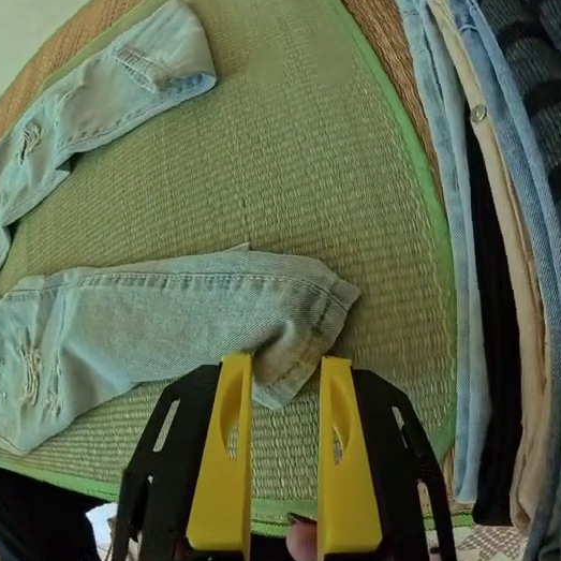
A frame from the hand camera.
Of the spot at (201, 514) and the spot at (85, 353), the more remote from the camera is the spot at (85, 353).
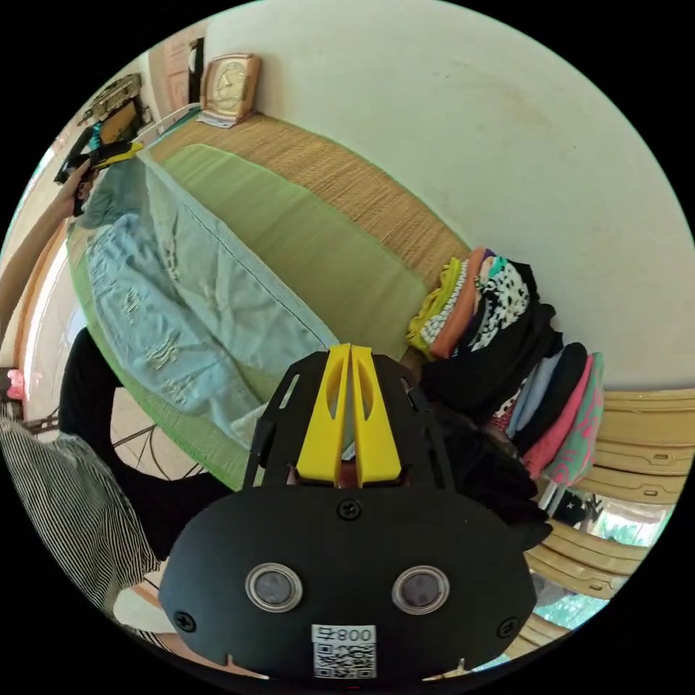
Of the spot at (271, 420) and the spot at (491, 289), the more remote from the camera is the spot at (491, 289).
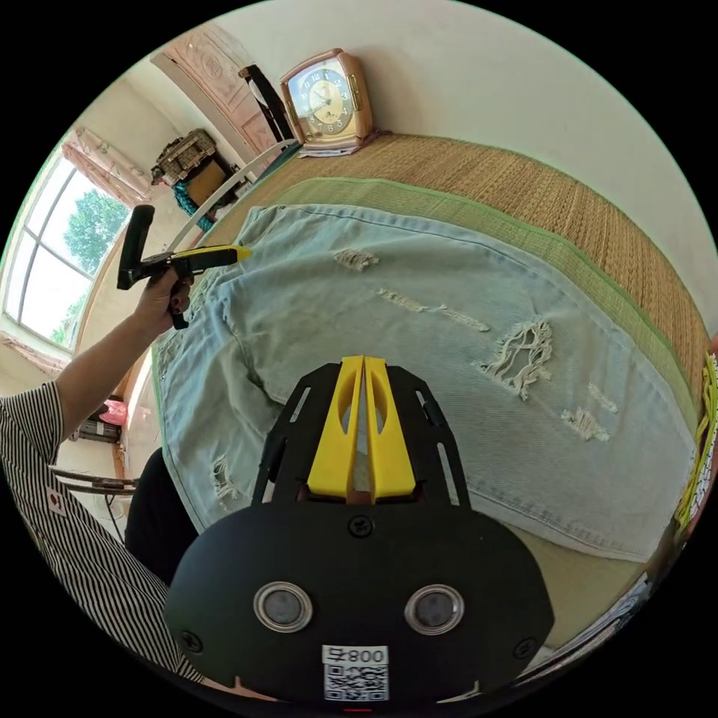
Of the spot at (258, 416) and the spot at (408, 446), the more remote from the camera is the spot at (258, 416).
